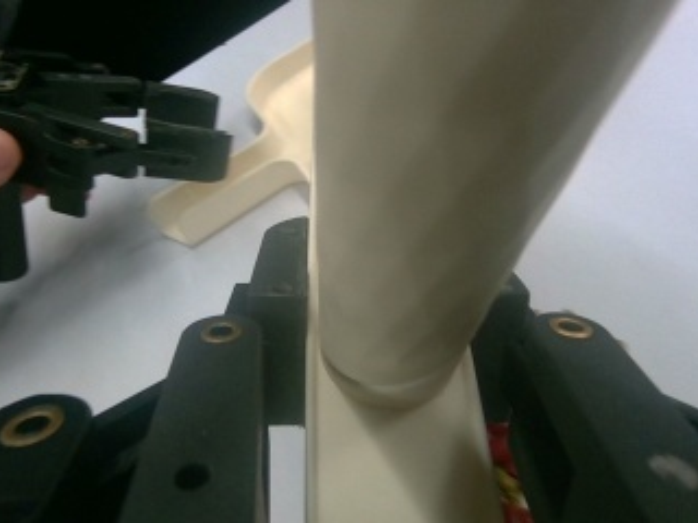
[request] Depth estimate for the brush handle at pixel 439,164, please. Answer in cm. Return JSON.
[reply] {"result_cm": 4}
[request] I'm wondering how far the brush handle at pixel 439,164 is from the surface at 77,177. Answer in cm. Return JSON.
[reply] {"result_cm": 19}
[request] Checking: how far is the surface at 467,149 from my camera right now, in cm? Return JSON.
[reply] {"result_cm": 4}
[request] How far from the camera would you say the surface at 496,371 is, in cm? Return JSON.
[reply] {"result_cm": 9}
